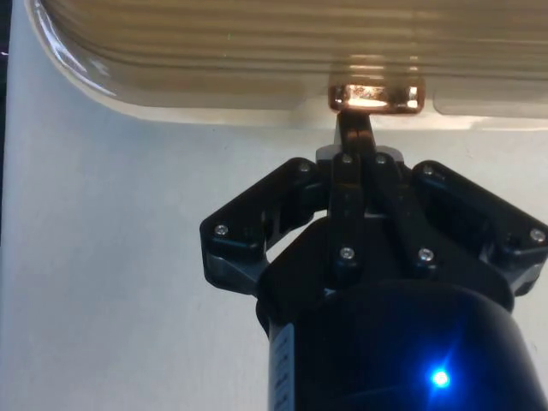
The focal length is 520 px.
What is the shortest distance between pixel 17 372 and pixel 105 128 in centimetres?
27.1

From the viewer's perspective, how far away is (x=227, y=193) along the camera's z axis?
0.470 metres

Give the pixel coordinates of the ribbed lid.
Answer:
(282, 44)

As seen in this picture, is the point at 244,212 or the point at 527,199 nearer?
the point at 244,212

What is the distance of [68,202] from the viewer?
471 mm

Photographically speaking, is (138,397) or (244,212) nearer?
(244,212)

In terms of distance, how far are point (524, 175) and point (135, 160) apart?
34.5 cm

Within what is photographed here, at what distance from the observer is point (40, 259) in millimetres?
489

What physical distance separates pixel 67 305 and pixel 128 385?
0.106 metres

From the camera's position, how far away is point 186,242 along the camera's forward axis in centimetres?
48.6

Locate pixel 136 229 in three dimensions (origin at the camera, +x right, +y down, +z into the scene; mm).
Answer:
(-128, 14, 481)

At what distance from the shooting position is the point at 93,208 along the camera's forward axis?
47.3 centimetres

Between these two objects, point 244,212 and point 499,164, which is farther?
point 499,164

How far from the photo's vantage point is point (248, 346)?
0.526 m

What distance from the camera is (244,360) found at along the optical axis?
1.742 feet

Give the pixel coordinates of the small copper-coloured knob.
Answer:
[374,94]

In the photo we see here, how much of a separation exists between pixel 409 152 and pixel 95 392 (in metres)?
0.394

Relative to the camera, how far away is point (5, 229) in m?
0.479

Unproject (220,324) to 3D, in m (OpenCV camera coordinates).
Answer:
(-0.055, 0.108, 0.516)
